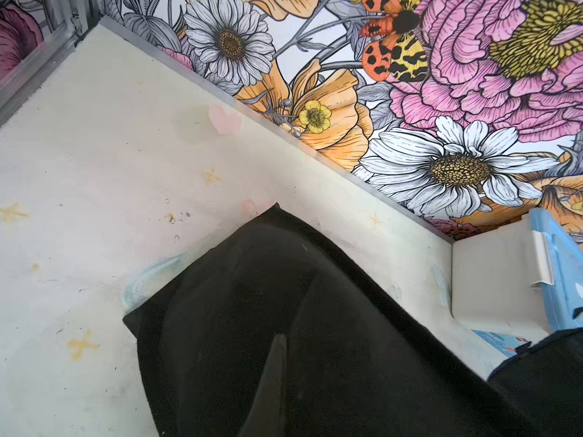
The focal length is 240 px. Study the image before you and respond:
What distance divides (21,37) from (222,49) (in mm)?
234

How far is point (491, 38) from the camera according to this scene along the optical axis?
11.15 inches

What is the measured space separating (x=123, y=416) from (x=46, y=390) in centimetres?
6.7

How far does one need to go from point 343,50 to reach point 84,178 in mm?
349

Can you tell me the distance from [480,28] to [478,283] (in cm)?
45.3

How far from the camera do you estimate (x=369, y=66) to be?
1.114 feet

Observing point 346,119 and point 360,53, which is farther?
point 346,119

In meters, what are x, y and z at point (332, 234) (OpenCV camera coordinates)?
(0.071, 0.025, 0.432)

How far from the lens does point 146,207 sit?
0.291 meters

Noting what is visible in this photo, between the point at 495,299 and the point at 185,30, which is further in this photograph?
the point at 495,299

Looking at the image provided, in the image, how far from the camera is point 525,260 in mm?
455

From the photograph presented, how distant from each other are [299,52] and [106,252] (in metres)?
0.338

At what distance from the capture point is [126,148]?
0.972 ft

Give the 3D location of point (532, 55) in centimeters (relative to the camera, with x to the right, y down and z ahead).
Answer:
(28.9, -18.3, 29.0)

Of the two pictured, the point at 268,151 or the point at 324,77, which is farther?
the point at 268,151

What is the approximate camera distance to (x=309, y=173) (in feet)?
1.457

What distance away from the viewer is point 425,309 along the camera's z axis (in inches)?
20.12

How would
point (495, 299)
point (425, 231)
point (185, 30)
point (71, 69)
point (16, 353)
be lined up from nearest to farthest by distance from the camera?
point (16, 353), point (71, 69), point (185, 30), point (495, 299), point (425, 231)

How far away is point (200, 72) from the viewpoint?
39.8 cm

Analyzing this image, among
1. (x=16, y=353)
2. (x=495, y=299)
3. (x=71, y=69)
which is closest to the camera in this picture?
(x=16, y=353)

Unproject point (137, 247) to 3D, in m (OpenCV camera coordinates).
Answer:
(-0.173, 0.030, 0.276)

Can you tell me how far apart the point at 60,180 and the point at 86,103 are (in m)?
0.095

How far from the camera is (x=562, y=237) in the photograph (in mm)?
502
